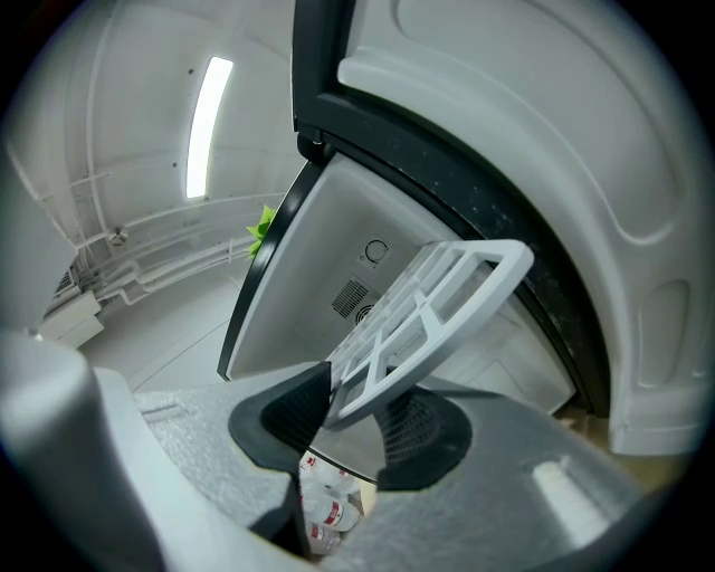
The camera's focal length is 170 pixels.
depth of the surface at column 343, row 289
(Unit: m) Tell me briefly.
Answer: Somewhere near 0.38 m.
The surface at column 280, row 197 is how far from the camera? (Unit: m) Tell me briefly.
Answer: Close to 2.73 m.
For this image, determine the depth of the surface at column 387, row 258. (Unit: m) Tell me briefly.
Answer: The surface at column 387, row 258 sits about 0.37 m away.
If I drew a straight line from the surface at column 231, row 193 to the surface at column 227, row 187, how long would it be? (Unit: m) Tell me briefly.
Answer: Close to 0.13 m.
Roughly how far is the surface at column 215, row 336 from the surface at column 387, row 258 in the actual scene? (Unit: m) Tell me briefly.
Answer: It comes to 2.05 m.
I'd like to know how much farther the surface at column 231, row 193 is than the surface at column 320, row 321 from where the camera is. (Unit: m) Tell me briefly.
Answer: 1.65 m more distance.
